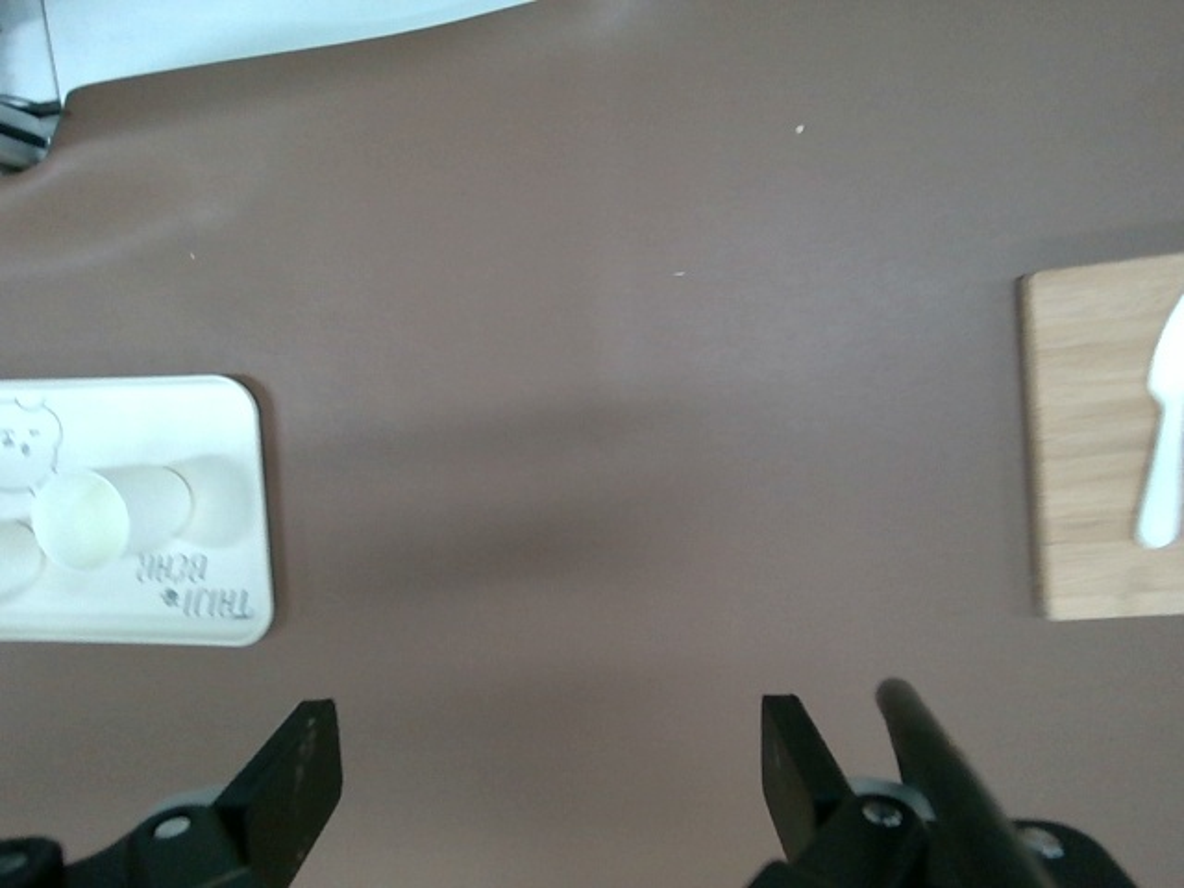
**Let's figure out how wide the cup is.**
About 6.2 cm.

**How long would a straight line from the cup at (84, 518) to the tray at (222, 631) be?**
approx 14.0 cm

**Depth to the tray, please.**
Roughly 58.8 cm from the viewpoint.

